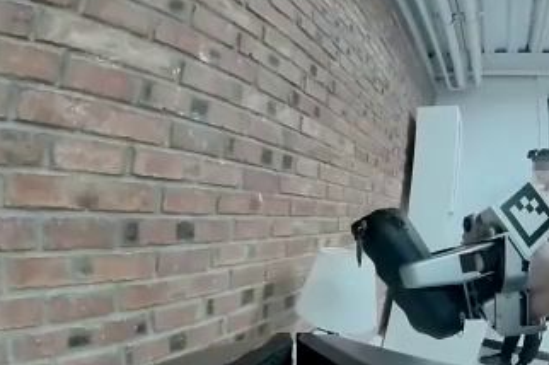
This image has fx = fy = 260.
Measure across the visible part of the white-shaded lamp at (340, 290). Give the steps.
Real span ≈ 18.0 cm
Edge pixels: (304, 285), (375, 296)
Apparent span = sqrt((375 - 304)^2 + (296 - 285)^2) = 72 px
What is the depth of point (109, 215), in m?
0.364
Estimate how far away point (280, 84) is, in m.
0.632
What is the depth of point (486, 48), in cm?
203.9
